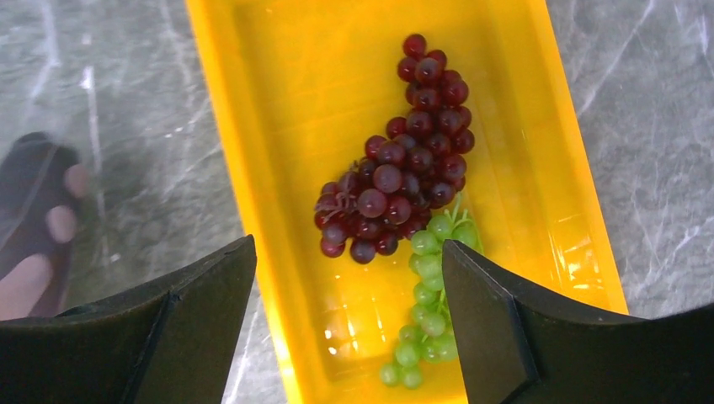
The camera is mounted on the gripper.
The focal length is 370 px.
With respect to the fingers, the yellow tray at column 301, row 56 is located on the left.
